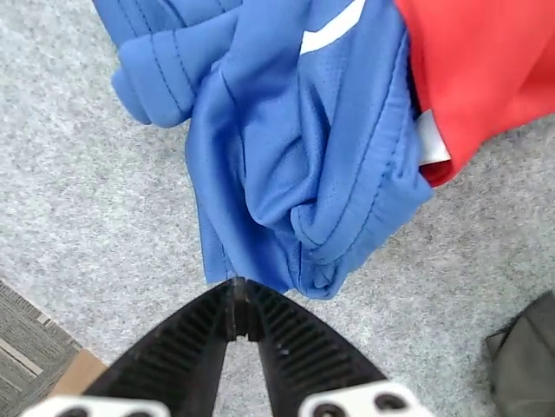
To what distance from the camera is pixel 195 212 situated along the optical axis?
19.9cm

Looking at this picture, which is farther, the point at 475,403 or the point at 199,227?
the point at 475,403

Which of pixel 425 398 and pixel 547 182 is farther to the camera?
pixel 425 398

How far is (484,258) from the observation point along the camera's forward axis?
0.20 metres

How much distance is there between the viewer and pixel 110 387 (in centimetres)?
7.9

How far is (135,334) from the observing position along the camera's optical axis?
8.95 inches

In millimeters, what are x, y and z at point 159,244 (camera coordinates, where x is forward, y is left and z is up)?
(206, 57, -20)

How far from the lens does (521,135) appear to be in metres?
0.18

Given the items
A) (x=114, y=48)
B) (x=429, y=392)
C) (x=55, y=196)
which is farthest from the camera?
(x=429, y=392)

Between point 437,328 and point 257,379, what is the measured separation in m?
0.11

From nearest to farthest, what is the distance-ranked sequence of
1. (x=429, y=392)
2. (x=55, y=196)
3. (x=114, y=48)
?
(x=114, y=48) → (x=55, y=196) → (x=429, y=392)

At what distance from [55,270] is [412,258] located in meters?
0.19

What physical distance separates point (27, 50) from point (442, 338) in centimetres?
25.2

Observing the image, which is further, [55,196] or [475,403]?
[475,403]

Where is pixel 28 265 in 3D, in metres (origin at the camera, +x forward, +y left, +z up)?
(0.211, 0.128, -0.032)

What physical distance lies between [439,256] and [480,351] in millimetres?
70

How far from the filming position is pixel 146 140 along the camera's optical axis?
7.26 inches

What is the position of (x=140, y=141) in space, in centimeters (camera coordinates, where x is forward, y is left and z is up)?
(18.5, 6.0, 3.0)

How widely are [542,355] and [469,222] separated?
3.99 inches

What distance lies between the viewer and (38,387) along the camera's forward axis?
1.00 m

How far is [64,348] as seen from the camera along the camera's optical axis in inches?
37.51

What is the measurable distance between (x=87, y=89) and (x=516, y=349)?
0.864ft

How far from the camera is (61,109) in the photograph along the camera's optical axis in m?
0.18
